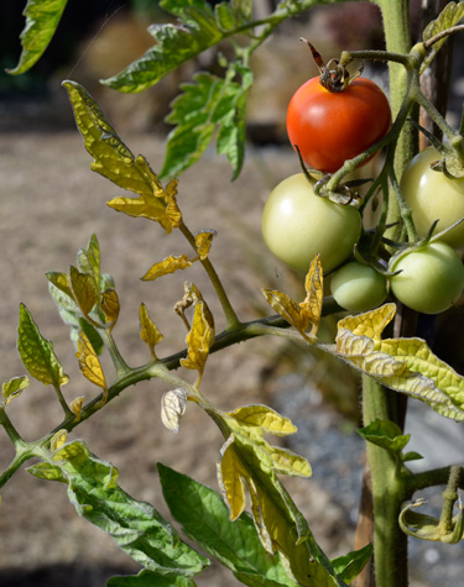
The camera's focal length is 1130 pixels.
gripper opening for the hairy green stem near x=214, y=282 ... 0.2 inches
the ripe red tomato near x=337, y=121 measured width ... 2.5 inches
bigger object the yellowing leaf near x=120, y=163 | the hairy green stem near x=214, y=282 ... the yellowing leaf
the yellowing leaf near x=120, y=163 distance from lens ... 25.6 inches
